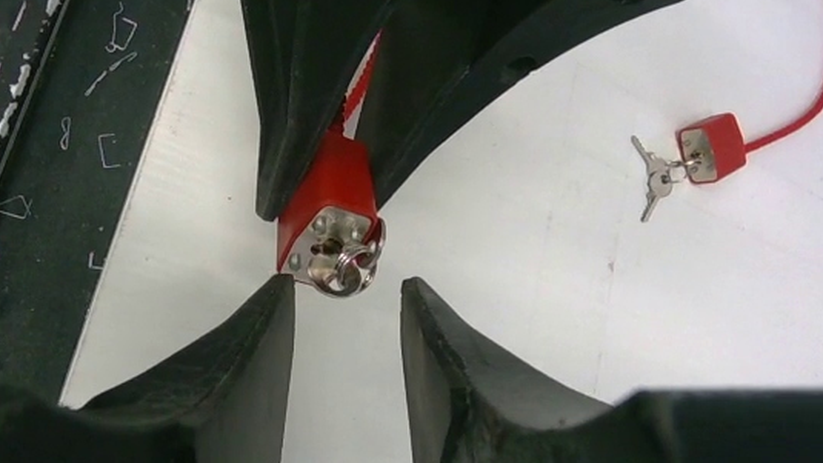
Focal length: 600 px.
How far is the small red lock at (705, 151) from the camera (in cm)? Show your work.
True size ≈ 3.6 cm
Edge pixels: (684, 160), (744, 137)
Apparent size = √((744 − 684)² + (160 − 137)²) = 64 px
Depth = focal length × true size / apparent size = 600 × 3.6 / 64 = 33.8 cm
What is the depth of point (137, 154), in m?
0.235
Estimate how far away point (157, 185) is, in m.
0.222
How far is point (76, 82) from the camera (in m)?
0.228
